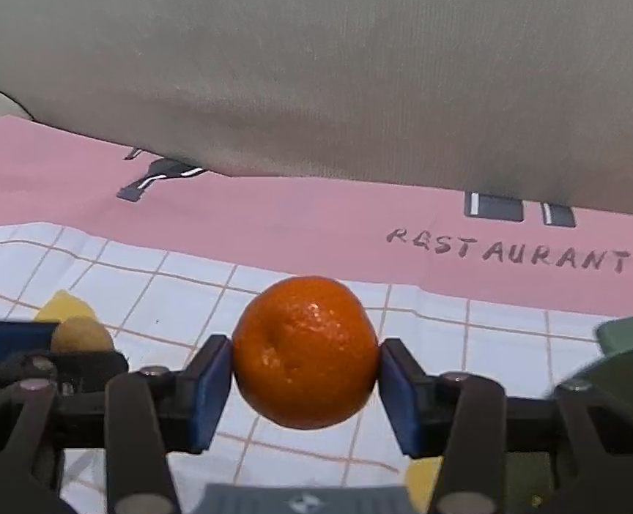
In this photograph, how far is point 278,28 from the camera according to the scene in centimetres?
40.8

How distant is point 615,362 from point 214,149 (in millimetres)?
371

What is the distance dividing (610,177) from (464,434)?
37.4cm

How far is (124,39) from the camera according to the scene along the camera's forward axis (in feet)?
1.46

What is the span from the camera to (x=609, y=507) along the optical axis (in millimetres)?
55

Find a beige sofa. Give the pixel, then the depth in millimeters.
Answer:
[374, 19], 386 millimeters

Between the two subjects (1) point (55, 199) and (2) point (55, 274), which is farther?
(1) point (55, 199)

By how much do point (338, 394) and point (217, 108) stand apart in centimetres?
36.5

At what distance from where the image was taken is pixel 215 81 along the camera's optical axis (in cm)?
43.7

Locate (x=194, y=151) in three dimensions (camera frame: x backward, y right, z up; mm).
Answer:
(-470, -108, 92)

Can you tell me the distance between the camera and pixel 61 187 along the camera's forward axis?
1.386 ft

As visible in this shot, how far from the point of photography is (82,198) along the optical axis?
1.329ft

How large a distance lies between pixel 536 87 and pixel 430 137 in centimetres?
9.1

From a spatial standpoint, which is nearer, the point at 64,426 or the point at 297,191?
the point at 64,426

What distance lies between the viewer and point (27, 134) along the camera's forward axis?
1.577 feet

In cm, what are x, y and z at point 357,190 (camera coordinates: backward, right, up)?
(-40.9, 3.0, 5.0)

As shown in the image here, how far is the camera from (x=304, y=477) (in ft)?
0.78

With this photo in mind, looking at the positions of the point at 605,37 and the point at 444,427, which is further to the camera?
the point at 605,37

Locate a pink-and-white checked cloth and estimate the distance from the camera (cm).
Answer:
(301, 209), 39.3 cm
